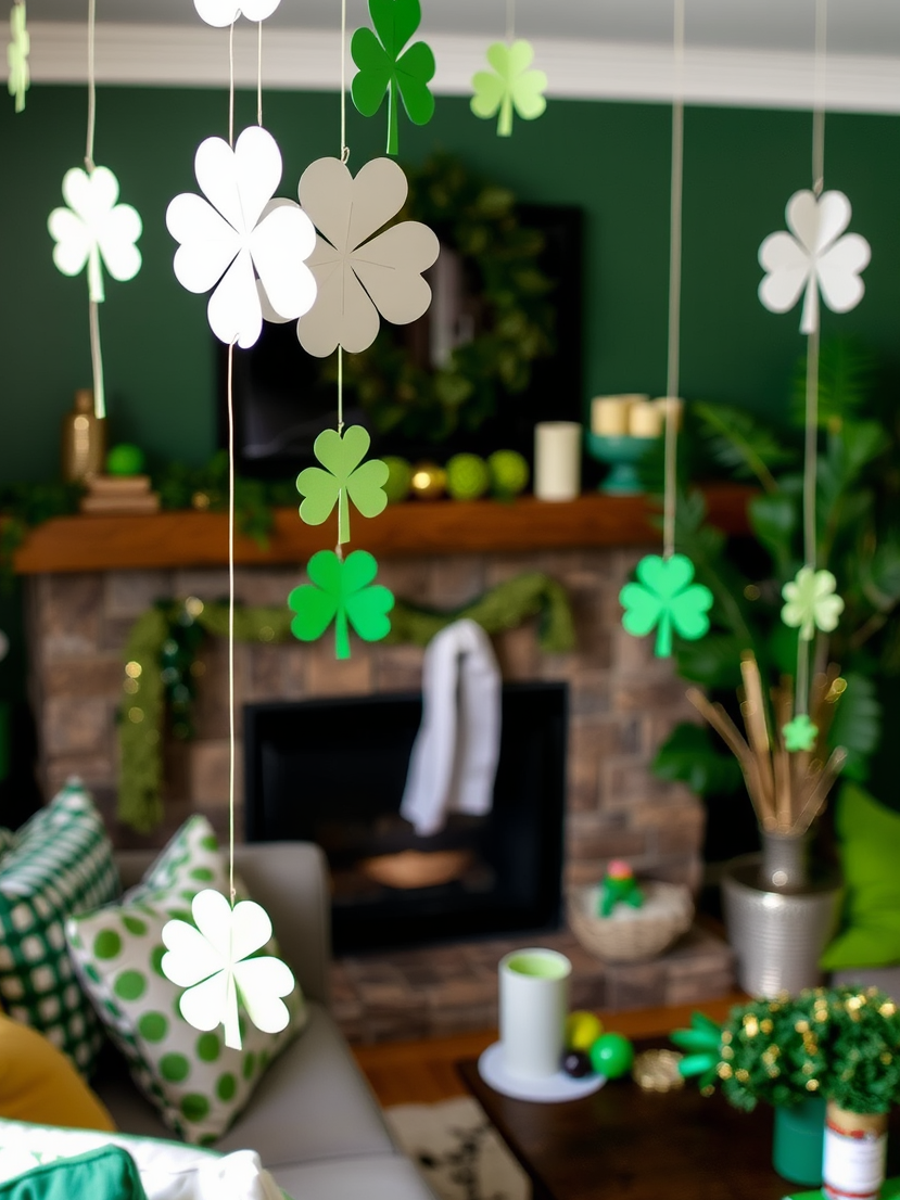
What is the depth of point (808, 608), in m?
1.834
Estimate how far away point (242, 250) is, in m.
0.796
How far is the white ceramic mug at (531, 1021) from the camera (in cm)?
235.0
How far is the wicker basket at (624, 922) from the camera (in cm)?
355.7
